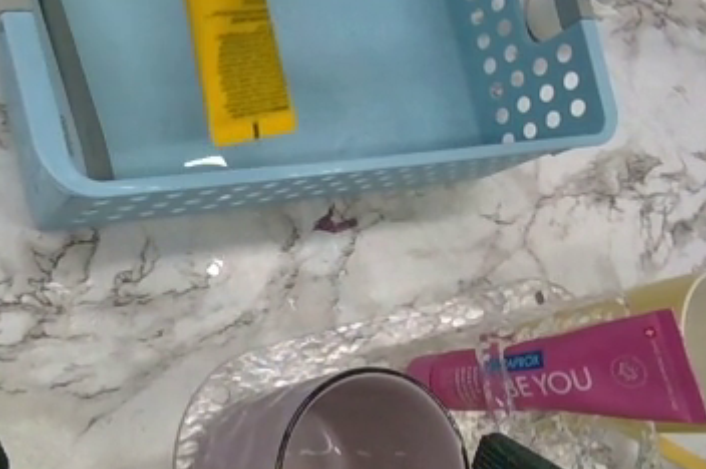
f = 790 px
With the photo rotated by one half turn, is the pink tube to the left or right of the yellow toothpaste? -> left
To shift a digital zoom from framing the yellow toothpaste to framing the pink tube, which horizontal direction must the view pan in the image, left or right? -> right
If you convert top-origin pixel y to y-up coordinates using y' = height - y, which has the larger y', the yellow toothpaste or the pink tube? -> the yellow toothpaste
